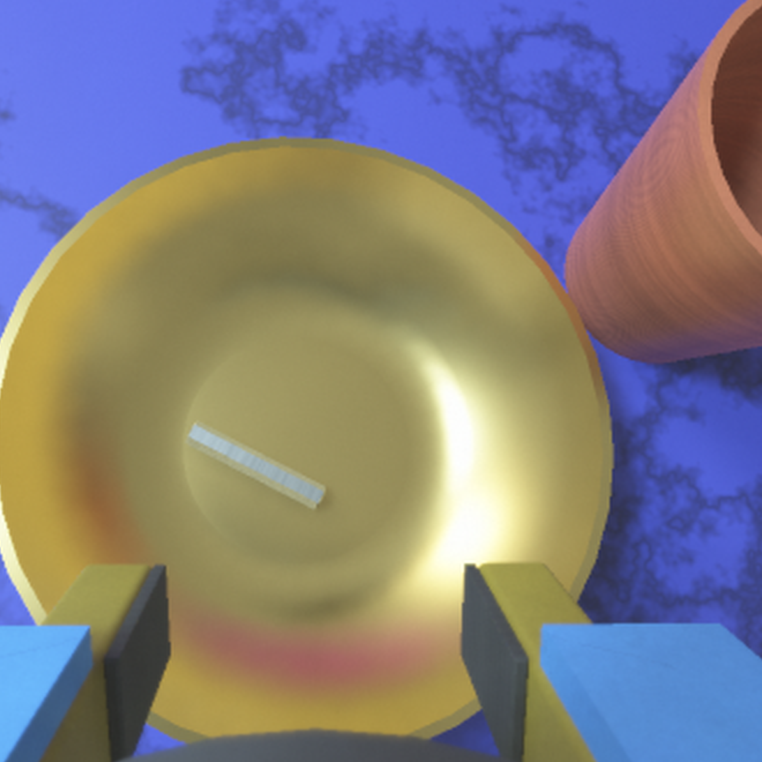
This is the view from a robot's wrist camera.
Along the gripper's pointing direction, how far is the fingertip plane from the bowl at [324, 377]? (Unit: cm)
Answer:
It's 10.0cm.
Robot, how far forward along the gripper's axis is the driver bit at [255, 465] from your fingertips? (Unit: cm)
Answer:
8.1cm along the approach axis.
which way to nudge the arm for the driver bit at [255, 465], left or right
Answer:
Hmm, left.
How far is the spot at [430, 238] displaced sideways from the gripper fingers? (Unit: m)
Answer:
About 0.034m to the right, I think.
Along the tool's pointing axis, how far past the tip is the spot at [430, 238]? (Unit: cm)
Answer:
Around 9.7cm forward.
